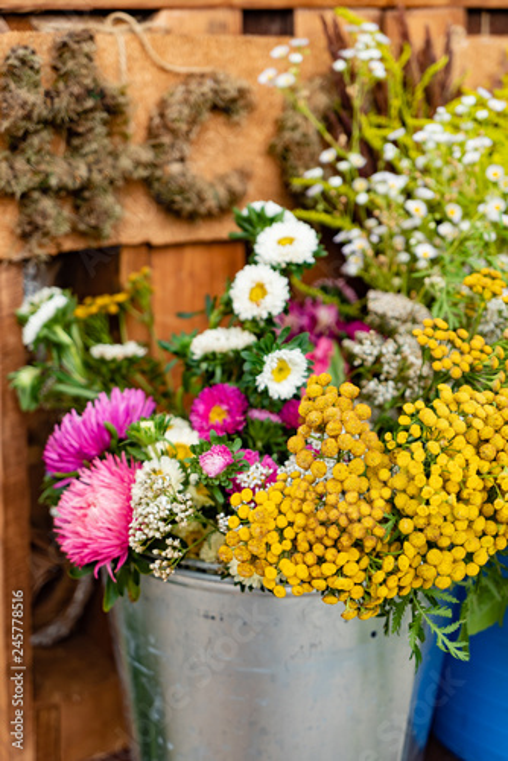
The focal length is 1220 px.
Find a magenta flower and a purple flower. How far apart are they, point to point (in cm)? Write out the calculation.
Magenta flower: at (98, 513), depth ≈ 102.0 cm
Purple flower: at (93, 428), depth ≈ 109.1 cm
Gap in the image plane ≈ 7.0 cm
Depth gap = 109.1 - 102.0 = 7.1 cm
Total distance = √(gap in the image plane² + depth gap²) = √(7.0² + 7.1²) = 10.0 cm
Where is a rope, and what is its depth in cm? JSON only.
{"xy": [120, 41], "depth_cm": 119.9}
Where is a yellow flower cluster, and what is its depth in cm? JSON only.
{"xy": [101, 305], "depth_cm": 125.2}
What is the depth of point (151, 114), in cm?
123.3
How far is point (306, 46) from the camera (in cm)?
131.1
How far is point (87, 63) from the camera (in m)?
1.169
